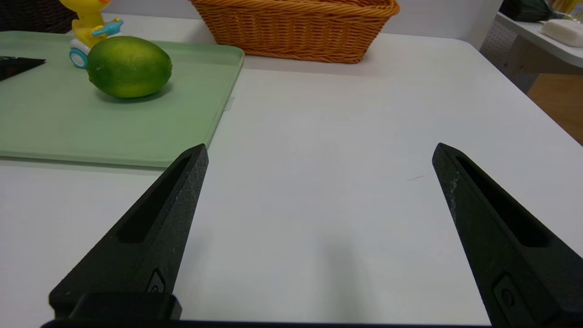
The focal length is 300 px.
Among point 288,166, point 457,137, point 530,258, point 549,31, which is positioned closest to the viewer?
point 530,258

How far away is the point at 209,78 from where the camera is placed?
1.274 ft

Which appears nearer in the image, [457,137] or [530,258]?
[530,258]

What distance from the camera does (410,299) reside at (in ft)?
0.605

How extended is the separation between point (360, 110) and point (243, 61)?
0.652 ft

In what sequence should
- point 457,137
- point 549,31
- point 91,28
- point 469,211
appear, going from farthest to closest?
1. point 549,31
2. point 91,28
3. point 457,137
4. point 469,211

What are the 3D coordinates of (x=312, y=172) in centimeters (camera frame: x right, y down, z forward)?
(1.7, 0.6, 26.6)

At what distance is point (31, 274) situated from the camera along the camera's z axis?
0.598 feet

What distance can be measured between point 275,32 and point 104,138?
0.263 m

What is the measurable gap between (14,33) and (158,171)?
408 millimetres

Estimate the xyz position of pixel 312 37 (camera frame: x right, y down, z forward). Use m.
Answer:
(0.026, -0.183, 0.418)

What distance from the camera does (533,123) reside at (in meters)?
0.353

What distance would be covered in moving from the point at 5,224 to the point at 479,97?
512 mm

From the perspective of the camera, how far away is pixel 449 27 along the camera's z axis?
56.5cm

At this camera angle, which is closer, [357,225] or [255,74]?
[357,225]

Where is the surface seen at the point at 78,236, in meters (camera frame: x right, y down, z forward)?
(-0.151, 0.049, 0.204)

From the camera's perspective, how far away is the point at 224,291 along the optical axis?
0.181 m

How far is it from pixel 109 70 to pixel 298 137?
0.668 ft

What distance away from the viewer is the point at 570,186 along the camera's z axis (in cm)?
27.3

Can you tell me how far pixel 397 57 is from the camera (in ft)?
1.594

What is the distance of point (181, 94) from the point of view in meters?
0.353

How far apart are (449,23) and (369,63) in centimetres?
23.5
